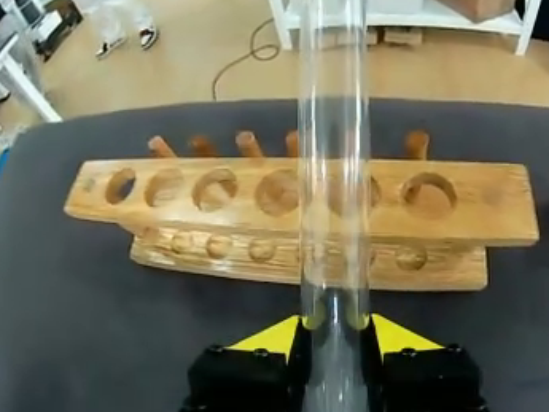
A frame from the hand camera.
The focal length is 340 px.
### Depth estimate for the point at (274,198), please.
14.3 cm.

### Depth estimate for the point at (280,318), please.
19.6 cm.

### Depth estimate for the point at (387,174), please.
12.8 cm.

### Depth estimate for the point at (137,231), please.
21.6 cm.

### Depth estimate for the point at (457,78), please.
118.2 cm.

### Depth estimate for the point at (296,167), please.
14.0 cm.

